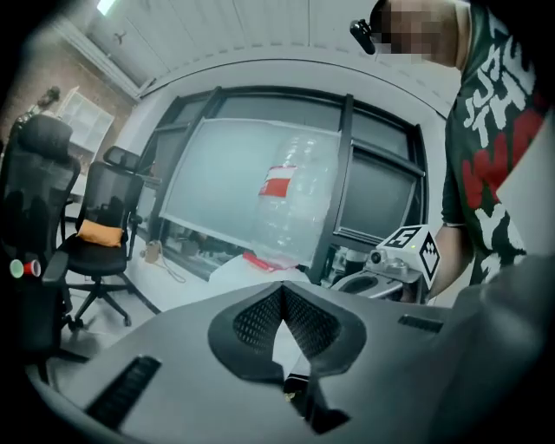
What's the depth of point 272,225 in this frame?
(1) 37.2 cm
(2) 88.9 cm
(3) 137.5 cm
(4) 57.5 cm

(1) 37.2 cm

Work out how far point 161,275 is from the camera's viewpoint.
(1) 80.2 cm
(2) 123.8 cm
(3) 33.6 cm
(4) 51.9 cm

(1) 80.2 cm

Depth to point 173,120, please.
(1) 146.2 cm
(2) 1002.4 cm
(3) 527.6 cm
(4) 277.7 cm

(1) 146.2 cm

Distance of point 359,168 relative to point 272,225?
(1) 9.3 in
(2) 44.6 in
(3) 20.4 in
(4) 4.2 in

(2) 44.6 in

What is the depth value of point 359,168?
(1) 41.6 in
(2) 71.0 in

(1) 41.6 in

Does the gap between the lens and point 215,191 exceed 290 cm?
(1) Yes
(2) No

(2) No

